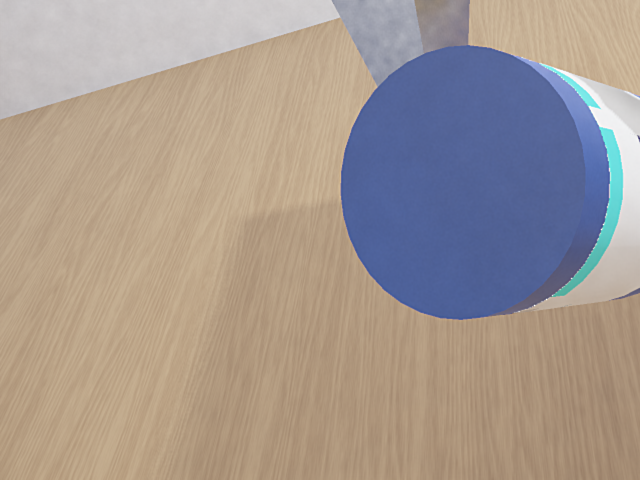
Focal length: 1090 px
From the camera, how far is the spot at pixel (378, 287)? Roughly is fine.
Around 2.2 m
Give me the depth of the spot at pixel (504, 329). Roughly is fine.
Around 2.0 m
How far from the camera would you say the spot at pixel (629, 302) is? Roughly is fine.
Around 1.9 m
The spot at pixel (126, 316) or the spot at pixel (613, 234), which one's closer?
The spot at pixel (613, 234)
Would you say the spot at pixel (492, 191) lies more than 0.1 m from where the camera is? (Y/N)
Y
